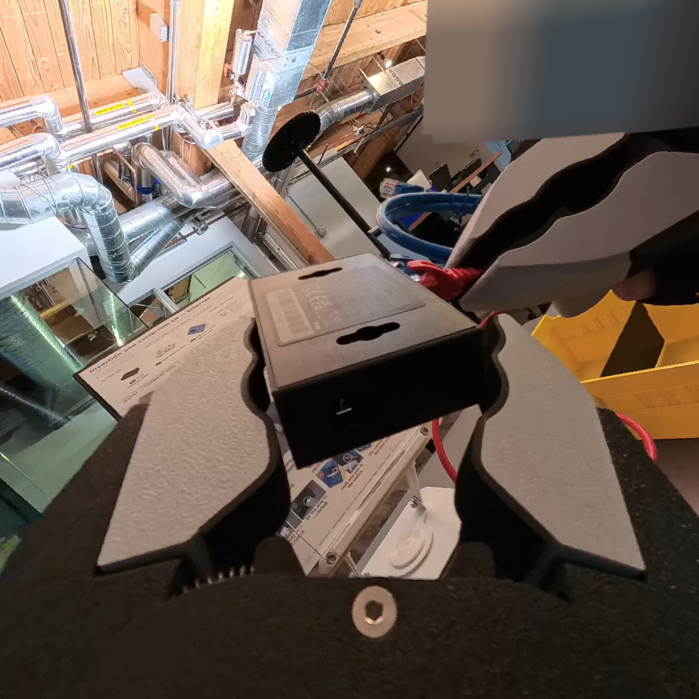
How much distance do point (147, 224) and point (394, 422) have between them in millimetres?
3895

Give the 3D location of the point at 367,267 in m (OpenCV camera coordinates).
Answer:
(0.008, -0.031, 0.142)

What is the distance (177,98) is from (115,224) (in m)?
1.109

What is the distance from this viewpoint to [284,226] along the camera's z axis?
3280 mm

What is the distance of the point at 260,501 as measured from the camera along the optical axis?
7.1 cm

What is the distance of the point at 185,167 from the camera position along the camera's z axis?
3438mm

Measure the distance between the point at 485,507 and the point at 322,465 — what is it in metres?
0.440

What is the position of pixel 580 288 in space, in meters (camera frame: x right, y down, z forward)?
(0.082, -0.022, 0.129)

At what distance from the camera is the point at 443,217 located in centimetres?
229.7

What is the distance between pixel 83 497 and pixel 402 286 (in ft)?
0.311

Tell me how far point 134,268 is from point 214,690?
384.4 cm

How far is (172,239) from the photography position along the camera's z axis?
13.633ft

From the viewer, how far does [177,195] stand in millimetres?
3209

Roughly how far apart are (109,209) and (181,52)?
1180 millimetres

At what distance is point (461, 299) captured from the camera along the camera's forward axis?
14.5 cm

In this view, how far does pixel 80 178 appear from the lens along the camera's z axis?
2514 mm

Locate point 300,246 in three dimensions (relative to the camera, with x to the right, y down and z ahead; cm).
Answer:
(-39.5, -88.1, 330.4)

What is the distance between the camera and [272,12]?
8.289 feet
